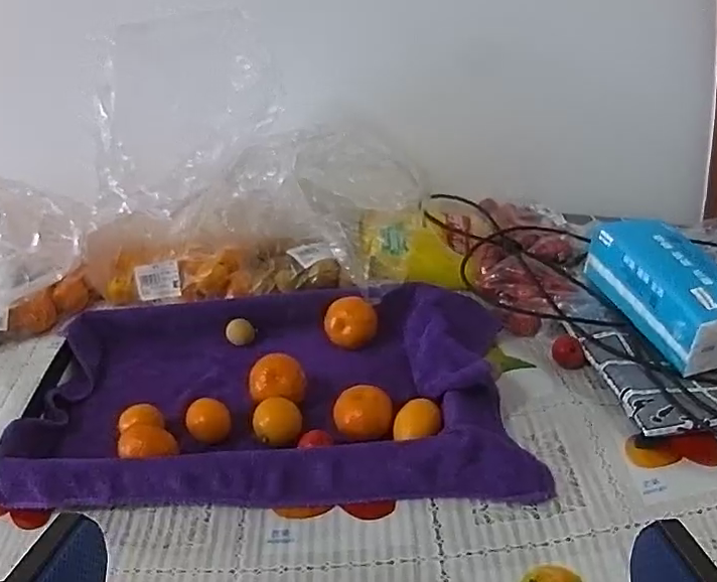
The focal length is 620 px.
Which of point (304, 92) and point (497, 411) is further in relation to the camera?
point (304, 92)

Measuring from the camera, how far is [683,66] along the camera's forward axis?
622 millimetres

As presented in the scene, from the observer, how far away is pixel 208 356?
53.6 centimetres

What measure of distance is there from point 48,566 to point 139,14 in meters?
0.643

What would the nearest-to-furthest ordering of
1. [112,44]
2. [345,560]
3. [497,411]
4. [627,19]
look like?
[345,560] < [497,411] < [112,44] < [627,19]

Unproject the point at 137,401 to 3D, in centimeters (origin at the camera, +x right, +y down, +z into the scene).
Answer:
(-18.3, 8.9, 48.5)

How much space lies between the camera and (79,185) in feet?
2.256

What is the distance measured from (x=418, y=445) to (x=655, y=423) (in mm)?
171

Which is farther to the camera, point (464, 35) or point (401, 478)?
point (464, 35)

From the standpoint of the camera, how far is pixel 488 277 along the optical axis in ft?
1.847

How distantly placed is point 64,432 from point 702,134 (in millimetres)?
754

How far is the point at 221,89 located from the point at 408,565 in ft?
1.418

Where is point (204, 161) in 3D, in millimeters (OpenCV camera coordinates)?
(-122, -105, 480)

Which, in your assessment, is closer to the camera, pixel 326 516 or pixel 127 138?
pixel 326 516

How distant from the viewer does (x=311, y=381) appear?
19.41 inches

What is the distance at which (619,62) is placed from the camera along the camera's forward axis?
0.625 metres

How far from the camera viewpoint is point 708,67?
24.38 inches

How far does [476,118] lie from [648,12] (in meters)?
0.239

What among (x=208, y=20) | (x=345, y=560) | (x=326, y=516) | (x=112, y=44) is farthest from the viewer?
(x=208, y=20)

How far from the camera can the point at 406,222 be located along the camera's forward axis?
1.934ft

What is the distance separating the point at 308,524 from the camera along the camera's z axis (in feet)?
1.218

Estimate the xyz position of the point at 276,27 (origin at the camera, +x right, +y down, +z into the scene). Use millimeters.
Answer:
(-87, -279, 611)

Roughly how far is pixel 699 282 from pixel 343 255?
297 mm
